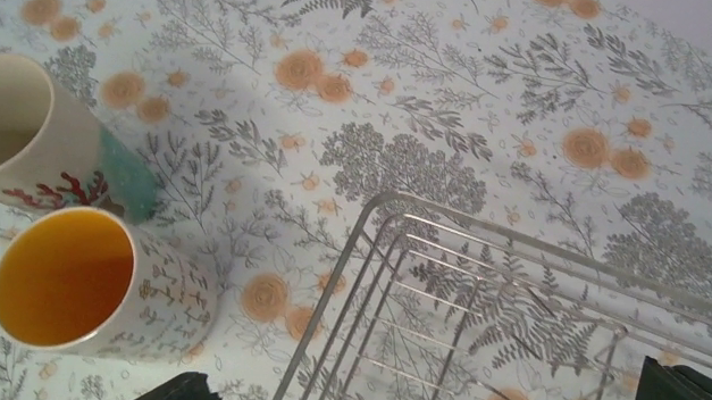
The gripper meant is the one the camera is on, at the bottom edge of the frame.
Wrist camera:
How far is the rack @ column 460, row 390 in front of your fingers, counting only the gripper's forward direction (centimetres)? The rack @ column 460, row 390: 21.0 centimeters.
Measure the gap from the fingertips to the mug @ column 99, row 293. Measure in centimetres. Around 35.2 centimeters to the mug @ column 99, row 293.
Exercise: find the lateral displacement from the fingertips to the rack @ column 460, row 390. Measure in centimetres. 1.7 centimeters to the right to line up with the rack @ column 460, row 390.
